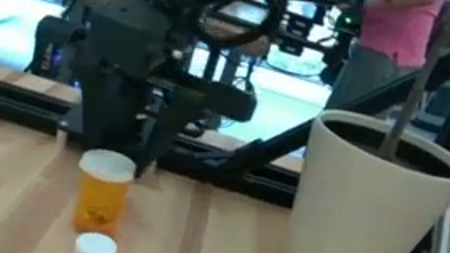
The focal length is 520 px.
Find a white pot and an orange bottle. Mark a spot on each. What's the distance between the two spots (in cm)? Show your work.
White pot: at (369, 207), depth: about 41.2 cm
Orange bottle: at (106, 194), depth: about 42.6 cm
Difference across the image: about 21.0 cm
Depth difference = 42.6 - 41.2 = 1.4 cm
Distance = sqrt(difference across the image^2 + depth difference^2) = sqrt(21.0^2 + 1.4^2) = 21.0 cm
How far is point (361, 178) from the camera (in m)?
0.404
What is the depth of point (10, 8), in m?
4.050
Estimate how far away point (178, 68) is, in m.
0.398
